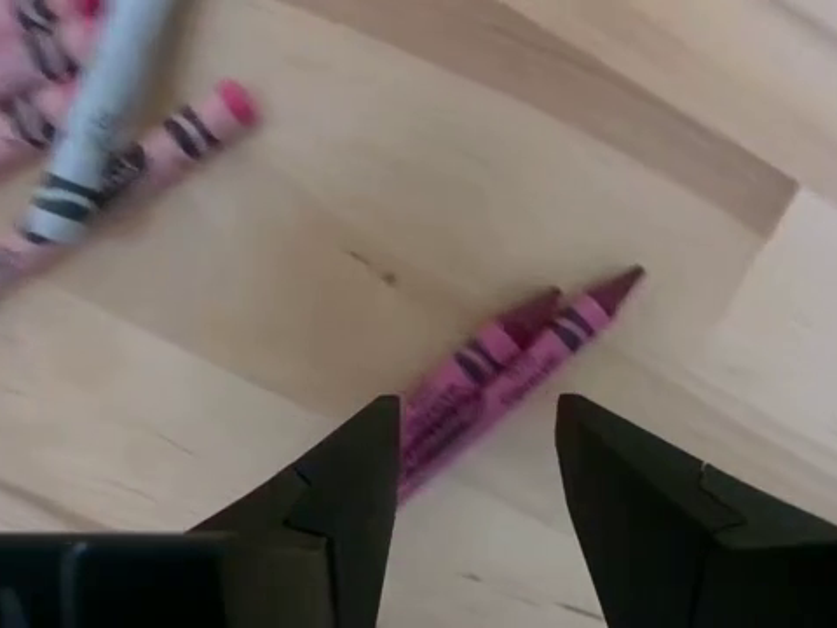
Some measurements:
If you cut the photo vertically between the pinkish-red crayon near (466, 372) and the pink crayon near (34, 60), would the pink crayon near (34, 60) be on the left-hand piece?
yes
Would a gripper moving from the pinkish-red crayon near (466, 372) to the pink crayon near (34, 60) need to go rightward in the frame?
no
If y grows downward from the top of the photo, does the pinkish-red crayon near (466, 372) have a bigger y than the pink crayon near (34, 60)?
yes
